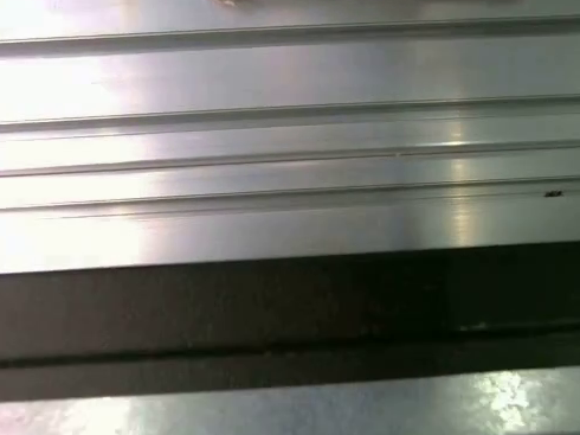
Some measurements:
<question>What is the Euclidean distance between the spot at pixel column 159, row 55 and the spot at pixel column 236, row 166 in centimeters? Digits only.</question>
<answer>6.4</answer>
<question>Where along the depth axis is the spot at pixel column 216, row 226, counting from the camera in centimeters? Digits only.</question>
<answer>23.2</answer>
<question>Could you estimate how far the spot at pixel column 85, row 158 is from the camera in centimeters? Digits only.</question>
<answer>23.0</answer>
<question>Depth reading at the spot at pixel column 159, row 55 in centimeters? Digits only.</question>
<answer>23.0</answer>
